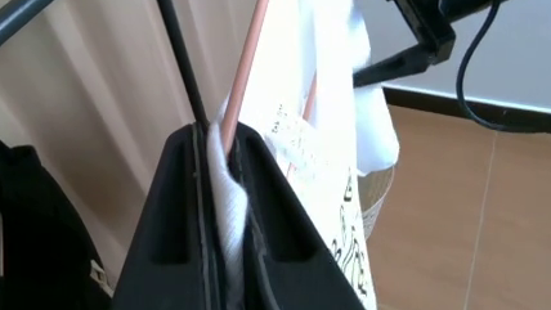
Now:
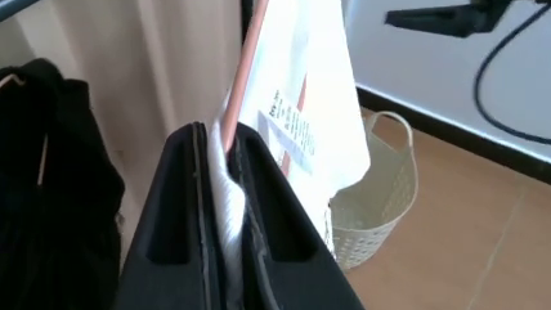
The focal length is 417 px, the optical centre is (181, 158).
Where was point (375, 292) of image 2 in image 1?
[379, 273]
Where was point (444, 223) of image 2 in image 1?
[429, 188]
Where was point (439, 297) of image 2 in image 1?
[442, 263]
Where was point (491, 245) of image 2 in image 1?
[477, 199]
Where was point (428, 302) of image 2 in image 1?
[432, 271]
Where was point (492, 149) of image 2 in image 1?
[455, 106]
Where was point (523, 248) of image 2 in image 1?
[508, 195]
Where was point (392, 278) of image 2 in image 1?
[392, 255]
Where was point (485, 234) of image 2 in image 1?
[470, 190]
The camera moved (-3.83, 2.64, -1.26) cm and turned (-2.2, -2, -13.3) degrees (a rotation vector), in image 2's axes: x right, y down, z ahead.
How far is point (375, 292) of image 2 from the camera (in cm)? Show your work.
Same point in image 1: (379, 273)
Lens distortion: small
With the camera's turn undone = (379, 273) rotated by (2.2, 2, 13.3) degrees = (364, 302)
Parallax in x = 364 - 375 = -11 px
Pixels from centre = 364 - 181 = 183 px
Depth = (focal length * move right - pixels from centre * move ahead) / parallax = (417 * (-3.83) - 183 * (-1.26)) / (-11) = (-1597.11 - (-230.58)) / (-11) = -1366.53 / (-11) = 124.2 cm
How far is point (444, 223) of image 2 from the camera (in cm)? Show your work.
Same point in image 1: (429, 188)
Lens distortion: small
With the camera's turn undone = (429, 188) rotated by (2.2, 2, 13.3) degrees = (436, 231)
Parallax in x = 436 - 444 = -8 px, too small to triangulate
Estimated depth: about 138.2 cm
